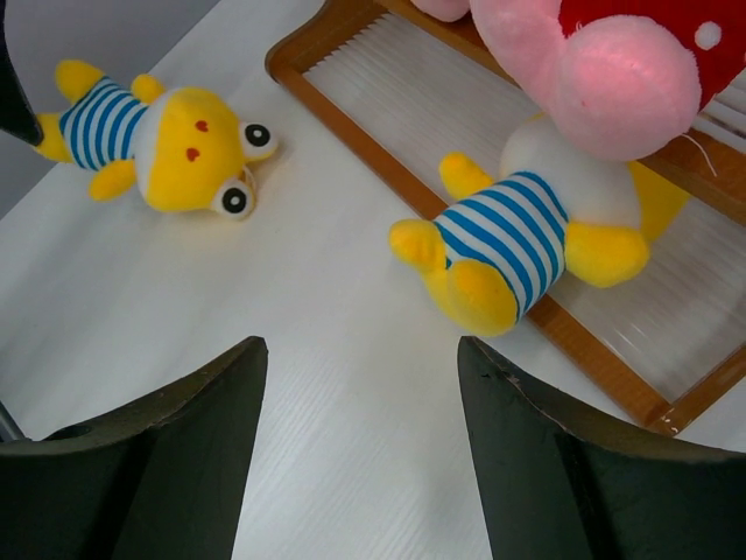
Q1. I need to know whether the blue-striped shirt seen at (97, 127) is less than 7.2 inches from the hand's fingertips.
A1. No

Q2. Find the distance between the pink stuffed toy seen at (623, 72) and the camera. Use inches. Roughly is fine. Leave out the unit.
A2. 5

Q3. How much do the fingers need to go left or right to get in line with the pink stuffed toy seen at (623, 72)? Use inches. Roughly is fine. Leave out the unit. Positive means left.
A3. -3

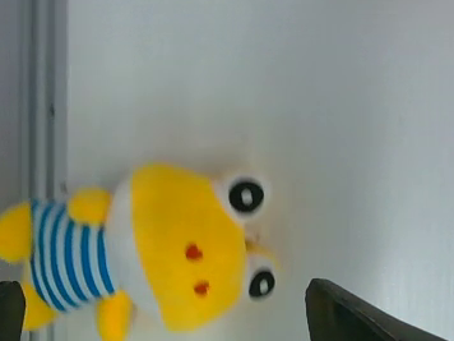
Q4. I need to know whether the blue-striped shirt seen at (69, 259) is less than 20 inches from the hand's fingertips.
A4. Yes

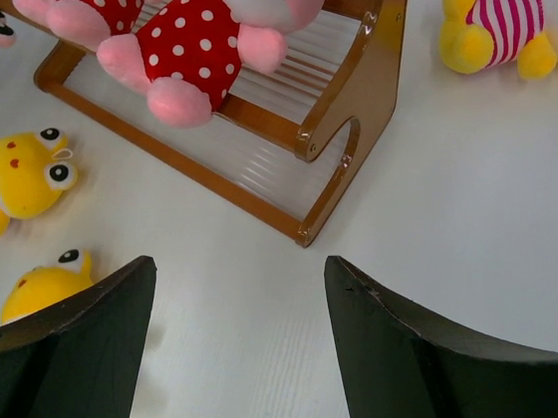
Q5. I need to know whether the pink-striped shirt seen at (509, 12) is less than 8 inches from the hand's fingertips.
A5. No

